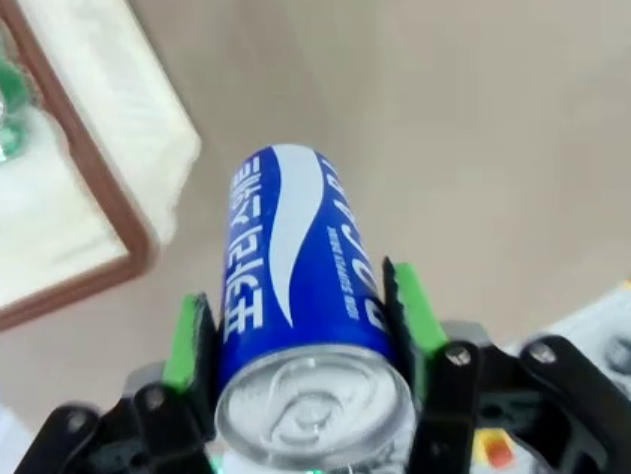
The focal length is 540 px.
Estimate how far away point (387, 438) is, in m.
0.119
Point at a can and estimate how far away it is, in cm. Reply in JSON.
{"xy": [314, 398], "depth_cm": 11.6}
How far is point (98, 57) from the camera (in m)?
0.311
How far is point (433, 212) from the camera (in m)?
0.482
